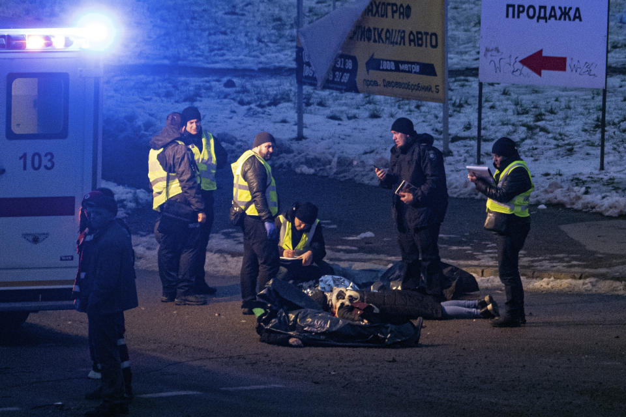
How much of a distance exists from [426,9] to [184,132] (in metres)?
15.0

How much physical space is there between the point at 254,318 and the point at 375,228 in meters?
10.8

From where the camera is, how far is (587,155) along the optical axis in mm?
41875

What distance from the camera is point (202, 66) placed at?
70437mm

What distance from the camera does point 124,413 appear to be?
38.1ft

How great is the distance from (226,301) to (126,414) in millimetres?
9162

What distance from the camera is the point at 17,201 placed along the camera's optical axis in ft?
53.6

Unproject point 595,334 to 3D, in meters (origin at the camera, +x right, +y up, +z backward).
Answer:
(2.51, -1.12, -16.59)

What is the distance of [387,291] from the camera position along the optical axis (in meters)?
18.5

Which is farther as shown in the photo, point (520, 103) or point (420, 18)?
point (520, 103)

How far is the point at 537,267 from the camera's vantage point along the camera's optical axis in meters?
23.2

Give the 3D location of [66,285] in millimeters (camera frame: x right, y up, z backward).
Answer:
(-2198, -688, -16578)

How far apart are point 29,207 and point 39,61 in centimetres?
129

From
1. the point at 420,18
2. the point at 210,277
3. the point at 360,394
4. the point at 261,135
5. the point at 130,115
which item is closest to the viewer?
the point at 360,394

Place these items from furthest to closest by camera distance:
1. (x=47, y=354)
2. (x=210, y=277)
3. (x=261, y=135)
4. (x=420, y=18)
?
(x=420, y=18) → (x=210, y=277) → (x=261, y=135) → (x=47, y=354)

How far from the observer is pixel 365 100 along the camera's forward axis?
59.5 meters

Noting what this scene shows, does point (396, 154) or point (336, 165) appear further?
point (336, 165)

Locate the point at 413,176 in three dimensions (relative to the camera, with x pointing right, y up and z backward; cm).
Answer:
(105, 33, -1944)

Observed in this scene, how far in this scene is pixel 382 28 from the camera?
119 feet

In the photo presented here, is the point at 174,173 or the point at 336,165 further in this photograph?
the point at 336,165

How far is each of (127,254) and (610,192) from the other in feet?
70.8

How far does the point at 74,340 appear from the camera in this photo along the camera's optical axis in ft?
55.2

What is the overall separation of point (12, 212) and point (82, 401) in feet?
14.4
